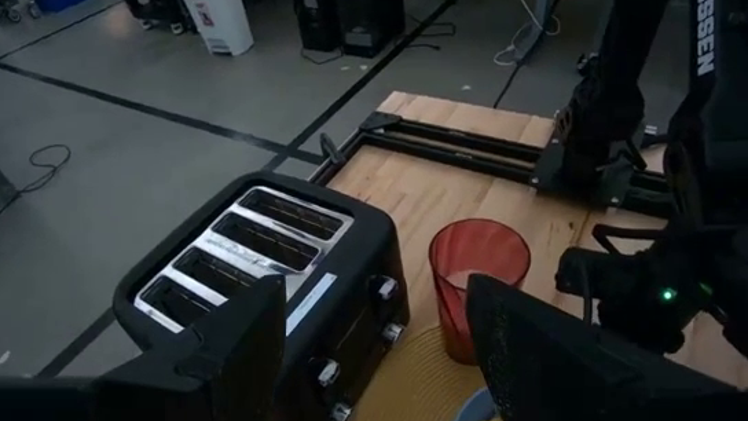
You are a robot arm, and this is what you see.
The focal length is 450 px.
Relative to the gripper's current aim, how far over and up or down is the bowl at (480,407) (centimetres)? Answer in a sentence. Aligning the claw with the bowl in the gripper's own frame takes 11.8 centimetres right and 25.3 centimetres down.
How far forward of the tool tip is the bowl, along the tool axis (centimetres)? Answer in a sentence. In the gripper's forward direction, the gap from the tips to the bowl measures 23.6 centimetres.
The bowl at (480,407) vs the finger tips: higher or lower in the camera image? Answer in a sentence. In the camera image, the bowl at (480,407) appears lower than the finger tips.
